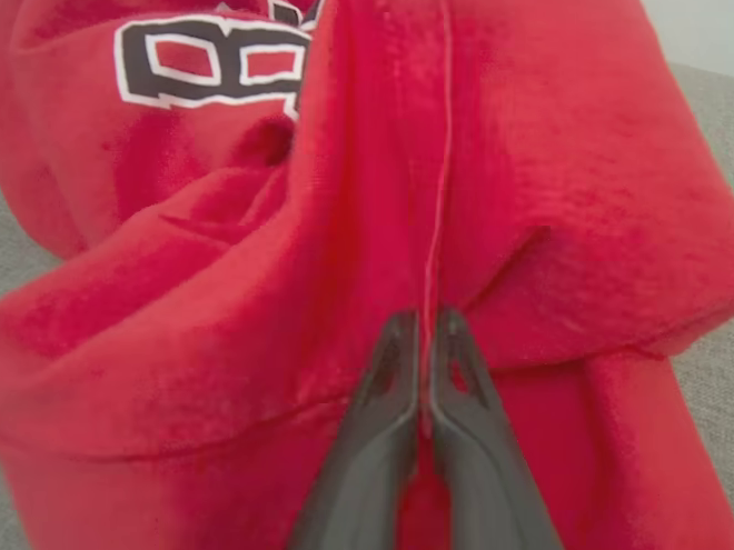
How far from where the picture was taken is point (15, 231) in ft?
0.595

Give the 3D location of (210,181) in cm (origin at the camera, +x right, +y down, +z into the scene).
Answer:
(-3.3, -2.0, 12.3)

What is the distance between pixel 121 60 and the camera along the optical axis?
0.470 ft

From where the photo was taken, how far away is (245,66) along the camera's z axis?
5.46 inches

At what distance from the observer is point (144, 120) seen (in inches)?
5.50

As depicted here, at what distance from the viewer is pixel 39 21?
6.13 inches

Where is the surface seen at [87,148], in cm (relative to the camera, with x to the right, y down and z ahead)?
(-6.6, -3.0, 14.0)

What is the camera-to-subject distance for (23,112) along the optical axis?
0.513 ft

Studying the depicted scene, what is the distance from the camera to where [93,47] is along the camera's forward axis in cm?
14.7

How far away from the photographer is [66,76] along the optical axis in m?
0.146

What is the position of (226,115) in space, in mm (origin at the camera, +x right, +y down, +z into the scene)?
(-31, -37, 132)

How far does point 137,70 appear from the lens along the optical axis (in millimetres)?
142
